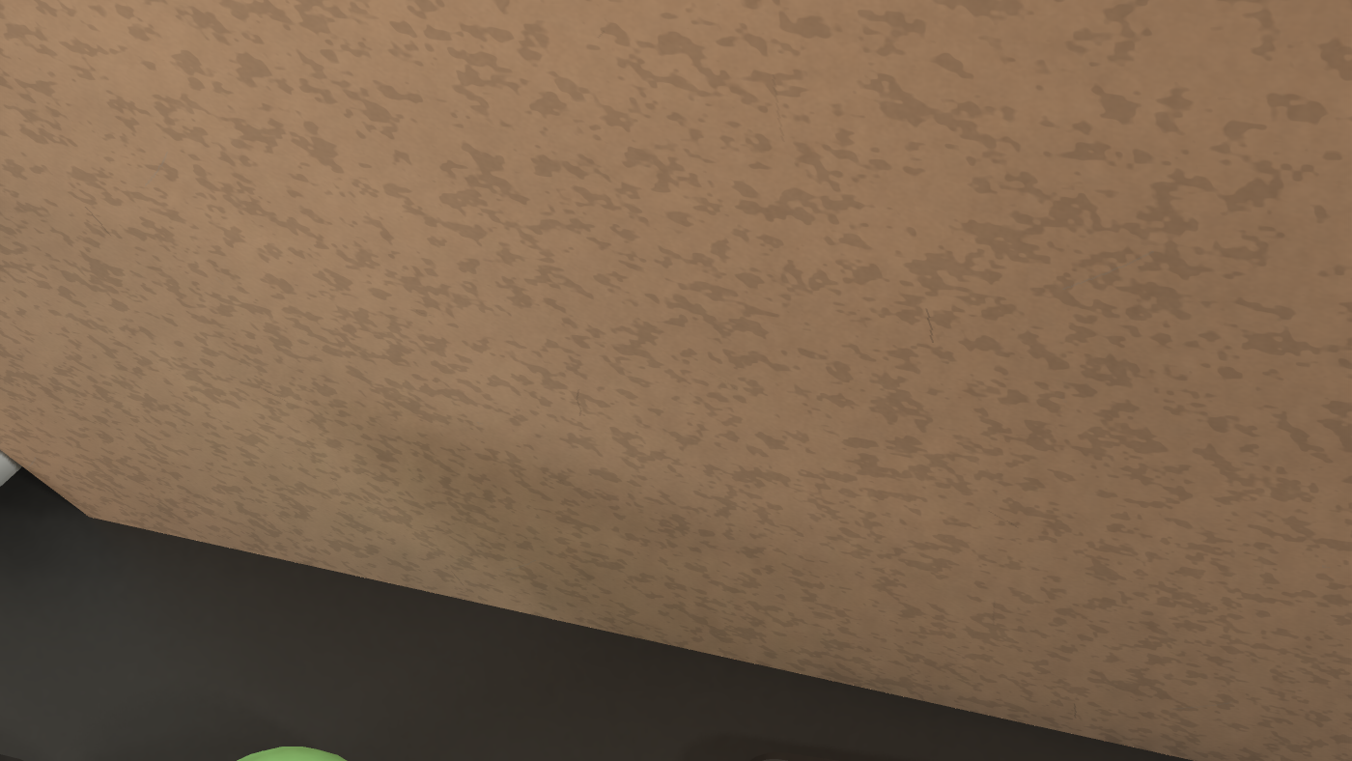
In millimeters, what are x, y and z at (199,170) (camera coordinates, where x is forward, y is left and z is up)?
(234, 63, 28)

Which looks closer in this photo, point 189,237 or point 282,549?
point 189,237

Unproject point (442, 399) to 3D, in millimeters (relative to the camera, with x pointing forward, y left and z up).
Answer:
(278, 36, -3)

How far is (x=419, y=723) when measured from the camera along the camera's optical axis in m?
0.365

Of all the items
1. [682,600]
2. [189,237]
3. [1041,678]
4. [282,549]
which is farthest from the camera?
[282,549]

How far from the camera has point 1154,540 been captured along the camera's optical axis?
23.7 cm

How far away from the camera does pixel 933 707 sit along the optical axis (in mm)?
332

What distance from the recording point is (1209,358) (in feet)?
0.630

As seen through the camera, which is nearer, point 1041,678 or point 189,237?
point 189,237

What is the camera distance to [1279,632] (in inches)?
9.85

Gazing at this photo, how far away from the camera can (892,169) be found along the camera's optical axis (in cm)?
18.0

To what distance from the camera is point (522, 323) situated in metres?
0.243

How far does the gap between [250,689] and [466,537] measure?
7.8 cm

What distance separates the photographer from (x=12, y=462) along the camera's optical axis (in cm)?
41.2

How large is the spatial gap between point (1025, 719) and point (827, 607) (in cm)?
4.7

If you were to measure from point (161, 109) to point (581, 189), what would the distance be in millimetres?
57

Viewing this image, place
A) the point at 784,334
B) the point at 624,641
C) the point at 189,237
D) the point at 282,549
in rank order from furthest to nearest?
the point at 282,549
the point at 624,641
the point at 189,237
the point at 784,334

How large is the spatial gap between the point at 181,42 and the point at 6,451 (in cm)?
21.6

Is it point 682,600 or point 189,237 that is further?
point 682,600

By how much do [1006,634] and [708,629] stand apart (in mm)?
69

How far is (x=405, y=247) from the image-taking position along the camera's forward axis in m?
0.234

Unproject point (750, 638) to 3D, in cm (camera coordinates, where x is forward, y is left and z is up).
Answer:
(33.4, -1.4, -4.9)

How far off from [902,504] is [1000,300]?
0.212 feet
